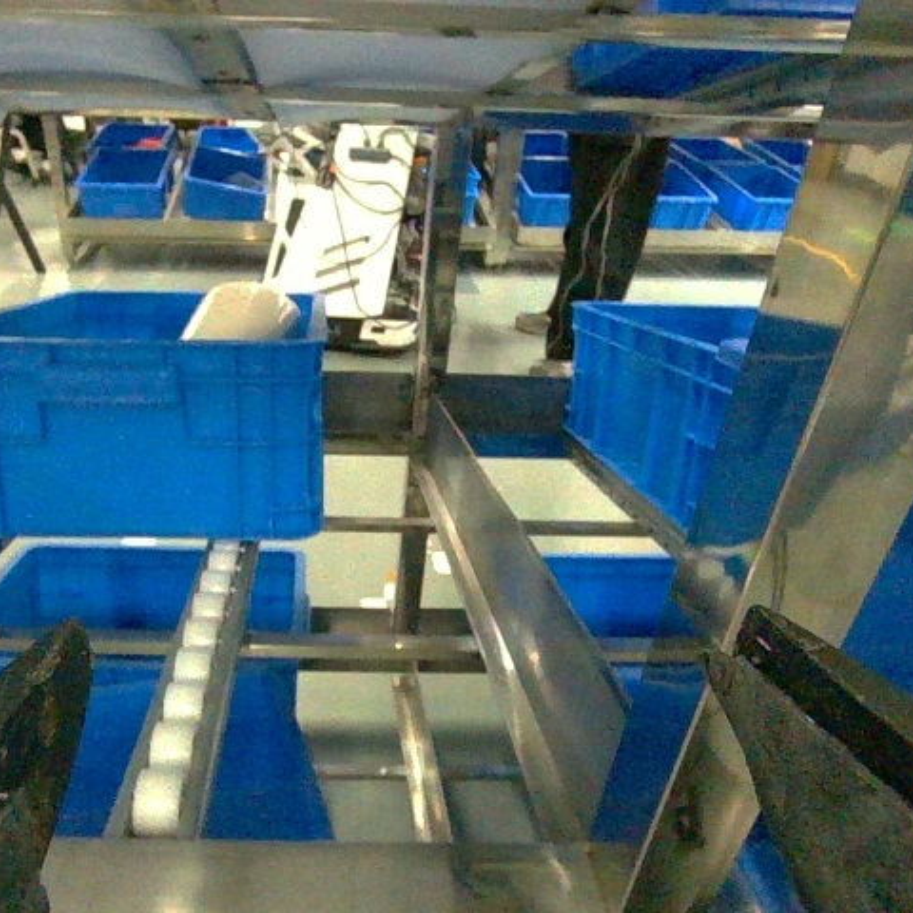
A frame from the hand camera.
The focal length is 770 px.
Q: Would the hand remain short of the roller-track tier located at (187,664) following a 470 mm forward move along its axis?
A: no
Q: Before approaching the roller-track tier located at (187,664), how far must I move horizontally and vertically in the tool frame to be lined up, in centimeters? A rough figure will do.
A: Shift 11 cm to the left and 28 cm down.
